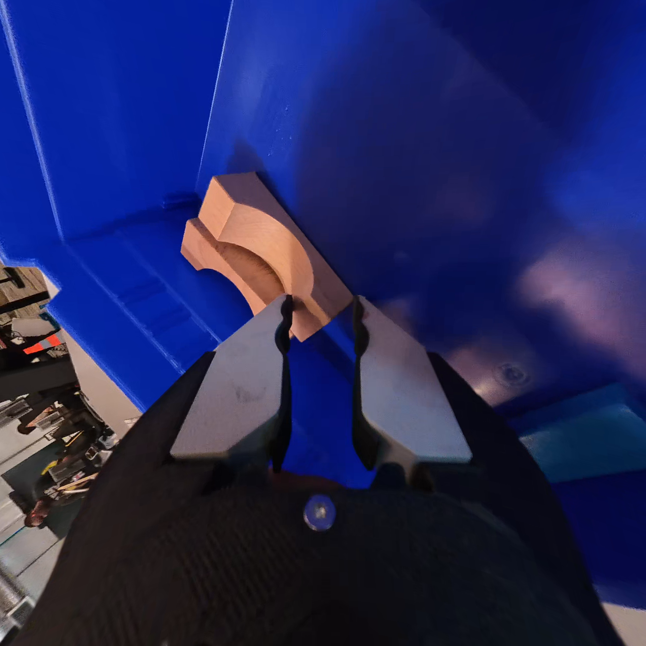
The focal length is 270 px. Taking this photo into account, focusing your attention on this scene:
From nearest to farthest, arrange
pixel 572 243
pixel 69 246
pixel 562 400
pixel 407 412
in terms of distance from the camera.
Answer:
pixel 407 412
pixel 572 243
pixel 562 400
pixel 69 246

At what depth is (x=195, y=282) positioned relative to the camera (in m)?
0.177

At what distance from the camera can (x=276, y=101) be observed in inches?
5.02

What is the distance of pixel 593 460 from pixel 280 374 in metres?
0.137

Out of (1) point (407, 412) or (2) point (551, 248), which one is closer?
(1) point (407, 412)

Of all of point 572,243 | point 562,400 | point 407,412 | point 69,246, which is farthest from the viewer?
point 69,246

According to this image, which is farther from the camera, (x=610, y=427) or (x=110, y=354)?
(x=110, y=354)

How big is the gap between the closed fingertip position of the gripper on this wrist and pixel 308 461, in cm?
9.6

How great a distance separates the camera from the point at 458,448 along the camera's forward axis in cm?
6.5

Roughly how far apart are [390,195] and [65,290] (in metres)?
0.172

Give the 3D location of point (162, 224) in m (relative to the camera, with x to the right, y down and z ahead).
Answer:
(-0.108, -0.066, 0.182)

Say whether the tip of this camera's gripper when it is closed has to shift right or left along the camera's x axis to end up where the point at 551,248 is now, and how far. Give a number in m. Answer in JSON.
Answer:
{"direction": "right", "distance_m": 0.086}

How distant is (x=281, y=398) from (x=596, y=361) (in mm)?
129

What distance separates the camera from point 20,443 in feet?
15.434

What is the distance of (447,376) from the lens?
8.5cm

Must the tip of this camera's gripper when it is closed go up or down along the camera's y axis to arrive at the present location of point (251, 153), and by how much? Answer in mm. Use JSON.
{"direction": "up", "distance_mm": 78}

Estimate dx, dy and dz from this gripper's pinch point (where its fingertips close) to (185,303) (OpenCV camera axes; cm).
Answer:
(-8.5, 0.2, 1.6)

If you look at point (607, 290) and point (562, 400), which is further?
point (562, 400)

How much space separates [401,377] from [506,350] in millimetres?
76

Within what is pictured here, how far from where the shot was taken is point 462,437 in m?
0.067

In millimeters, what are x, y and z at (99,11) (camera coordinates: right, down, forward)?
(-78, -108, 94)

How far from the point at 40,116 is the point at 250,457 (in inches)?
5.90

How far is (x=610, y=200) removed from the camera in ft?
0.286

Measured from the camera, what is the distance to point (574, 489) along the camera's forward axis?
0.125 m

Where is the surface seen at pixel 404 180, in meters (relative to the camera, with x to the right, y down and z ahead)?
(0.035, -0.061, 0.116)

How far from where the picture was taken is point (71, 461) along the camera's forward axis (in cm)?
348.7

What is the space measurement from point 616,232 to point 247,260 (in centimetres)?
15.9
